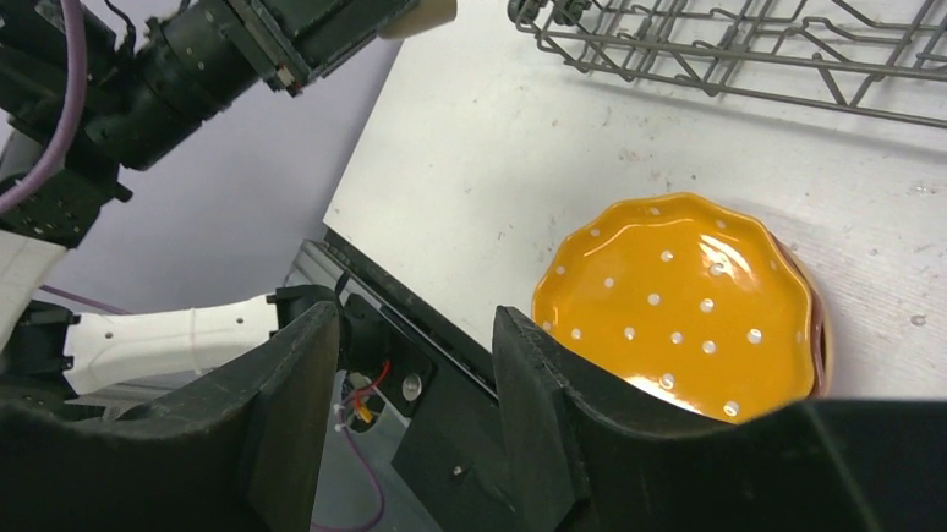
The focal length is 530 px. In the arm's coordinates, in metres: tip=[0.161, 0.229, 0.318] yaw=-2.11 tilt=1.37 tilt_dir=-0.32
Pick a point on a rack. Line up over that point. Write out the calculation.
Rack: at (800, 28)
Going straight down, the gripper lands at: (743, 393)
Offset right in the picture: about 0.084 m
Offset up in the picture: about 0.263 m
Picture right, in the arm's axes = (cos(yaw), sin(yaw)) = (cos(-2.11), sin(-2.11)) = (-0.513, -0.858)
Picture up, in the arm's axes = (-sin(yaw), cos(yaw)) = (0.858, -0.513)
Move = offset right * picture right + offset up * picture up = 0.084 * (-0.513, -0.858) + 0.263 * (0.858, -0.513) = (0.183, -0.207) m
Target = tip + move = (0.161, 0.229) + (0.183, -0.207) = (0.344, 0.022) m
Length of the move = sqrt(0.183^2 + (-0.207)^2) = 0.276 m
Already lined up (within 0.02 m)? 0.276 >= 0.02, so no
